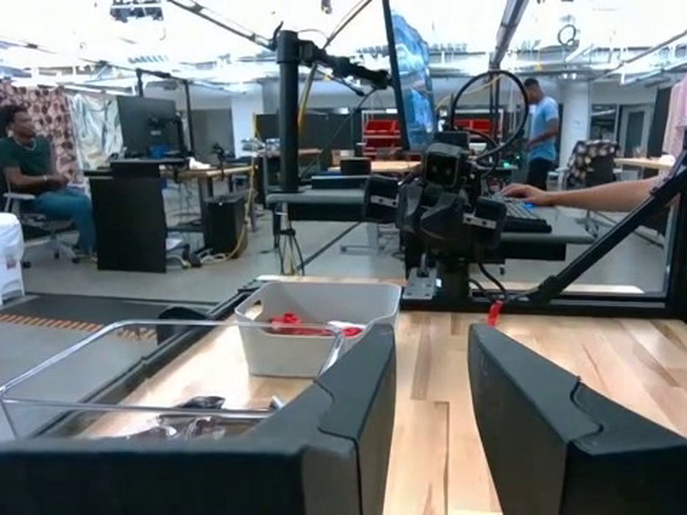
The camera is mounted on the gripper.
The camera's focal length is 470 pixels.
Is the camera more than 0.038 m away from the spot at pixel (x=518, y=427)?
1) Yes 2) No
1
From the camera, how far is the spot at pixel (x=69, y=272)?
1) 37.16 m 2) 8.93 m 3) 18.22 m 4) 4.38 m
4
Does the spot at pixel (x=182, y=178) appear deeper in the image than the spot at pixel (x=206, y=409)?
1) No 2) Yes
2
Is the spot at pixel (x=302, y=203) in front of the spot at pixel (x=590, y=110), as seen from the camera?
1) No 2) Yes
2
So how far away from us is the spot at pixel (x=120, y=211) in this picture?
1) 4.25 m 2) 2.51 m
1
